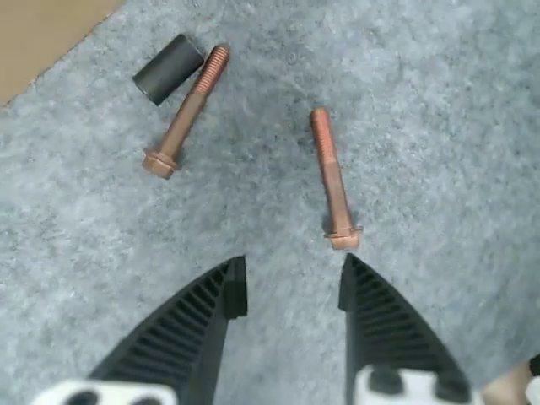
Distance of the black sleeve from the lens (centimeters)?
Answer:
About 18.8 cm.
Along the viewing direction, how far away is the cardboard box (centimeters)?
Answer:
About 17.4 cm.
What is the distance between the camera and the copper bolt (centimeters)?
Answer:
About 20.1 cm.
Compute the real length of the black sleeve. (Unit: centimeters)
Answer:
About 3.4 cm.
